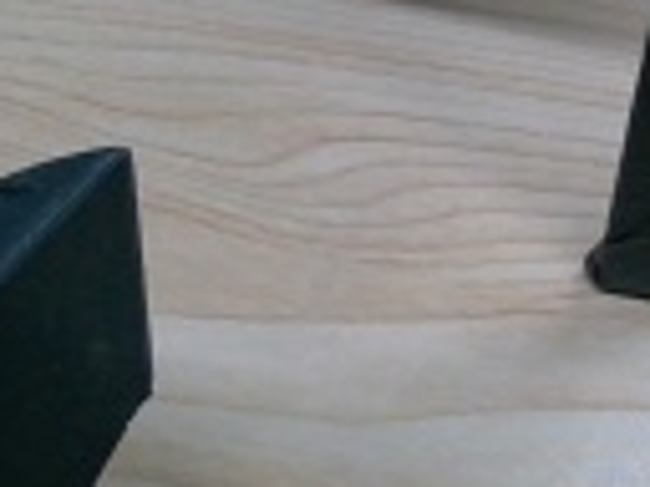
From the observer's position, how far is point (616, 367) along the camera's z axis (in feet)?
0.600

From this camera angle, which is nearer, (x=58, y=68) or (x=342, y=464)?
(x=342, y=464)

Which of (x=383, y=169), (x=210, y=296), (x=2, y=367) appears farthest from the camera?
(x=383, y=169)

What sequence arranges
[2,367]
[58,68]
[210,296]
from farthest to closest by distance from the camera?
[58,68] → [210,296] → [2,367]

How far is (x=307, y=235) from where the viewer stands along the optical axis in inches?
8.07

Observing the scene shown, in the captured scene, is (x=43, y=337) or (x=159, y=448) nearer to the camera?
(x=43, y=337)

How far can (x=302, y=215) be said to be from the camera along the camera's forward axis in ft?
0.685

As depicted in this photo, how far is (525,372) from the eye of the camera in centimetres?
18.2

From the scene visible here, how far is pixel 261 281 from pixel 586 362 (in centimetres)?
5.7

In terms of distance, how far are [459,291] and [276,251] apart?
34 mm

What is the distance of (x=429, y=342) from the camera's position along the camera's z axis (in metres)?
0.187

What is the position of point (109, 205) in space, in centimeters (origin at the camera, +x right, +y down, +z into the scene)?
(-1.8, -0.3, 9.7)

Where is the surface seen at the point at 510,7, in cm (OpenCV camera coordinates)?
(4.5, -5.7, 26.2)

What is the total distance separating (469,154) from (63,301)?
14.3 cm

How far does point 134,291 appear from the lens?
106 millimetres

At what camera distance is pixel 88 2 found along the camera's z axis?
259 mm

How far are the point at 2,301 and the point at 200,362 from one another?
105 millimetres

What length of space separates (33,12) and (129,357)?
170mm

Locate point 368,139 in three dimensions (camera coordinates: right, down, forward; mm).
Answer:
(9, -21, 225)

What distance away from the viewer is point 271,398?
17.9cm

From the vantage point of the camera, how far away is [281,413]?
0.177 meters

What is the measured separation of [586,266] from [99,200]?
0.124 meters

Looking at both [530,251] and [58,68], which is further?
[58,68]
